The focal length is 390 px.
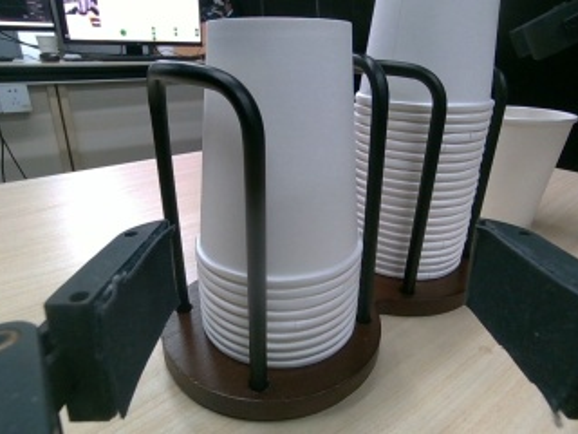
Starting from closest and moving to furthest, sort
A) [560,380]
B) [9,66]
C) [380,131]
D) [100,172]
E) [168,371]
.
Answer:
[560,380], [380,131], [168,371], [100,172], [9,66]

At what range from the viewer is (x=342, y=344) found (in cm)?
17.8

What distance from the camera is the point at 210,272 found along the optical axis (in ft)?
0.536

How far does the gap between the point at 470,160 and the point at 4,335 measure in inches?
8.15

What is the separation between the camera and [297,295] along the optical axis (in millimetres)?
154

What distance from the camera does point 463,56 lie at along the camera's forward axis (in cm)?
18.6

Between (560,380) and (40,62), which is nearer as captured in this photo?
(560,380)

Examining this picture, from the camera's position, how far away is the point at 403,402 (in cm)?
16.5

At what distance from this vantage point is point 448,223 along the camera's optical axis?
0.217 meters

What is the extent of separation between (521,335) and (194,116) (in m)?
1.778

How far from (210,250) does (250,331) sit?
1.50 inches

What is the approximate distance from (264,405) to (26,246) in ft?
0.766

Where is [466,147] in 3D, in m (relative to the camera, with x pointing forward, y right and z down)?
(0.201, 0.091, -0.036)

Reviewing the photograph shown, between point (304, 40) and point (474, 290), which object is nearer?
point (474, 290)

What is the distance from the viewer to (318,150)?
14.1cm

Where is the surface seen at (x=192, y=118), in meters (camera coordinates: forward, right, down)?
(1.728, -0.428, -0.435)

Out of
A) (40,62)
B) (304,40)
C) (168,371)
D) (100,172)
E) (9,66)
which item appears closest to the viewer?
(304,40)

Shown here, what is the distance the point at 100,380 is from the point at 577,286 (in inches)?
3.22

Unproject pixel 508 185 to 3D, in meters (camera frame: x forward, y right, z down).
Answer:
(0.300, 0.167, -0.024)

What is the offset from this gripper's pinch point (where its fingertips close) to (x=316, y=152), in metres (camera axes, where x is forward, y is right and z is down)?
(0.027, 0.002, -0.031)

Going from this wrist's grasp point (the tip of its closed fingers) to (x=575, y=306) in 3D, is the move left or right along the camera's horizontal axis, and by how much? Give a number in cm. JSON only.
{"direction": "right", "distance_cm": 4.0}

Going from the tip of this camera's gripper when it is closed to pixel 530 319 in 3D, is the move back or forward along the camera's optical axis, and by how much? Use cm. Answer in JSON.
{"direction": "back", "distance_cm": 3.7}

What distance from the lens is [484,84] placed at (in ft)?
0.638

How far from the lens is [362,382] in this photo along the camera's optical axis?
16.9 centimetres

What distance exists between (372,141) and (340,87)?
0.029 meters

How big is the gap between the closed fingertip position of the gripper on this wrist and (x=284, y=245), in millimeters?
35

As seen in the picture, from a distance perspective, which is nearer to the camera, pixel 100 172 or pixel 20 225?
pixel 20 225
